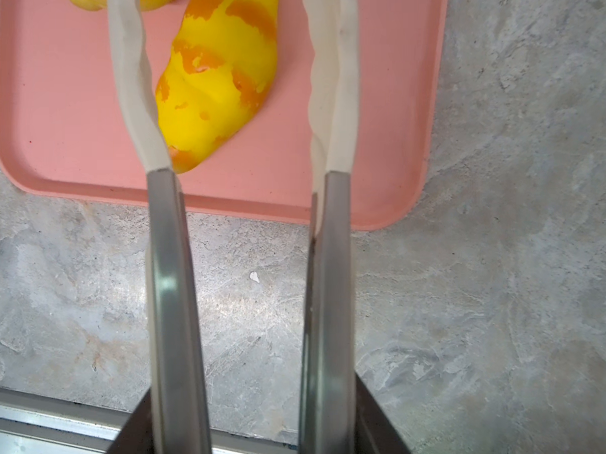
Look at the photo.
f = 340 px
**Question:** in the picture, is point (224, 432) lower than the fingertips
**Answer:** Yep.

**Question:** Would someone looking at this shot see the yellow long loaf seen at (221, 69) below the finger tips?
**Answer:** Nope.

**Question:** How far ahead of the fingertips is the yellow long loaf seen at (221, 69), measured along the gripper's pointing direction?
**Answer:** 11.9 centimetres.

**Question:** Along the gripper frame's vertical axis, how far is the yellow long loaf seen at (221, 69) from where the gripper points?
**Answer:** Up: 6.2 centimetres.

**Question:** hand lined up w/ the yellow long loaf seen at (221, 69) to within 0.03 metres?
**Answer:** Nope.

